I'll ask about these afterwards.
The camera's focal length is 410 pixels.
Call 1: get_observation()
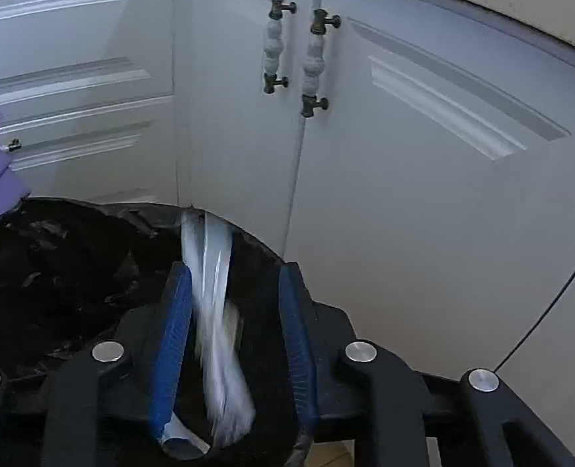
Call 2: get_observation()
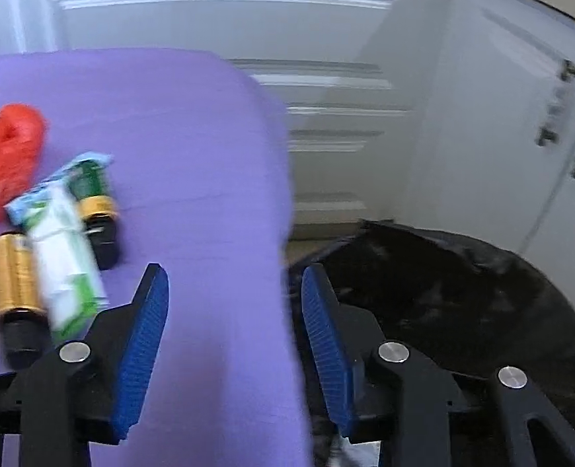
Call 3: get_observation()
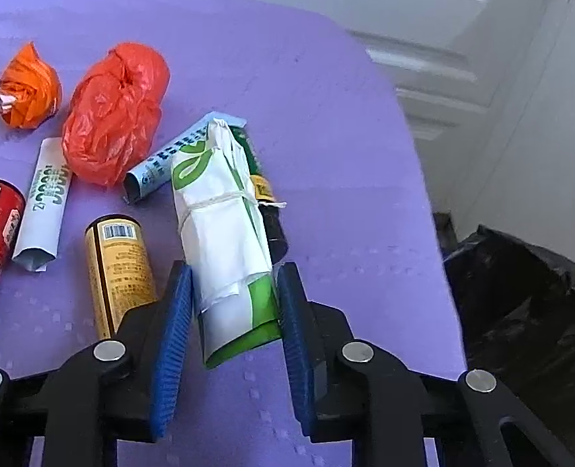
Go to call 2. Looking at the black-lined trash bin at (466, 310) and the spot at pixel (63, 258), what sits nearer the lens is the spot at pixel (63, 258).
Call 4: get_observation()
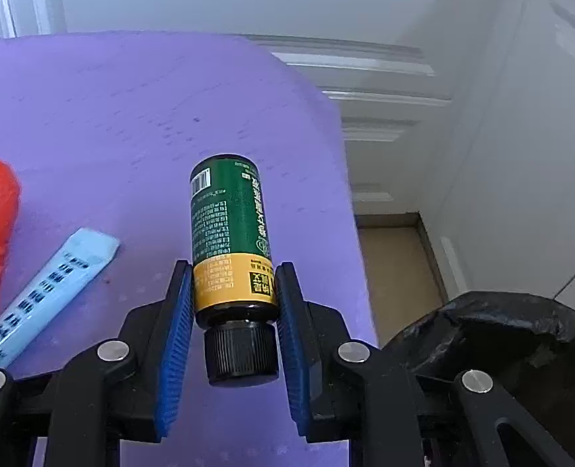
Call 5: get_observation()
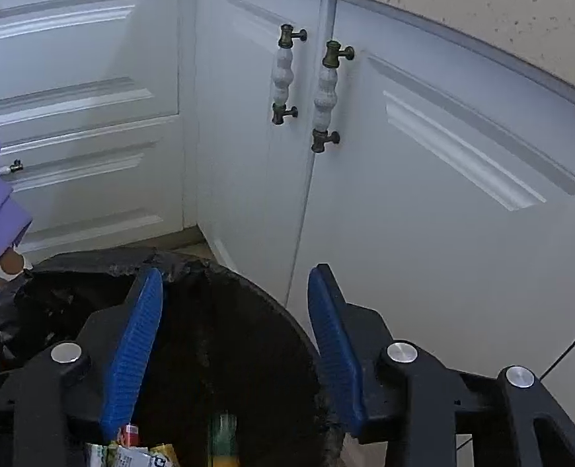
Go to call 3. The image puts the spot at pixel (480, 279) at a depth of 319 mm.
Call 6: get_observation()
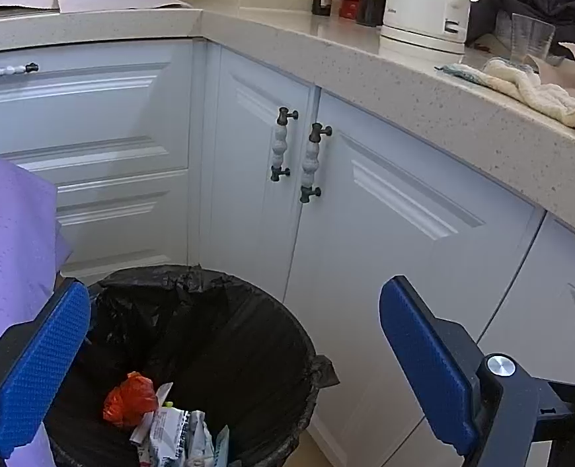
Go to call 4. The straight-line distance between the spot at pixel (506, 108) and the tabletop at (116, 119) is 604 mm.
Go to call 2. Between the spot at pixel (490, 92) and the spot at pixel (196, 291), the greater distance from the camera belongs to the spot at pixel (490, 92).
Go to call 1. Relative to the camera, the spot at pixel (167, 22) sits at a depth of 669 mm.
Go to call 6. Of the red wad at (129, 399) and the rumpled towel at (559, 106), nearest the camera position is the rumpled towel.
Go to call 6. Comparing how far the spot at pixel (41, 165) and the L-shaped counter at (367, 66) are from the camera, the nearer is the L-shaped counter at (367, 66).
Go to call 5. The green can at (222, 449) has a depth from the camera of 289 mm.
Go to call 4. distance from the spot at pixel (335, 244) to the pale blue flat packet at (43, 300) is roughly 124 mm
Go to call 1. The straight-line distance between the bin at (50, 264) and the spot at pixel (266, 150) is 356 mm.
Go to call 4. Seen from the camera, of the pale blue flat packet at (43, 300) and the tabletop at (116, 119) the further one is the tabletop.
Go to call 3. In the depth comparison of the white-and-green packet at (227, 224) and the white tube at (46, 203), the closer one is the white-and-green packet.
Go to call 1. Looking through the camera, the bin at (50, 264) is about 295 mm away.
